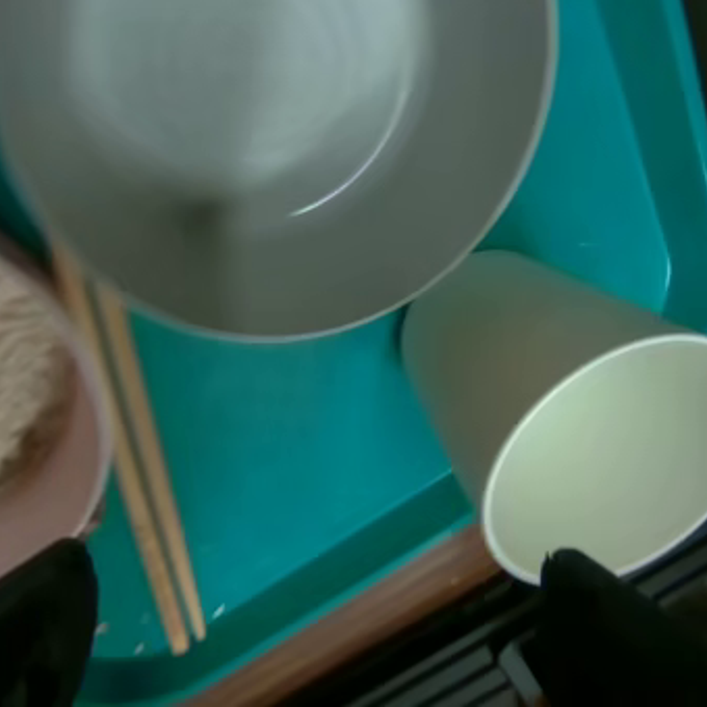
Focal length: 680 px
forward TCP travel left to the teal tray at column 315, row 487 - 13.3 centimetres
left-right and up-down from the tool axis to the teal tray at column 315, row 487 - left by 0.1 centimetres, then down by 9.2 centimetres
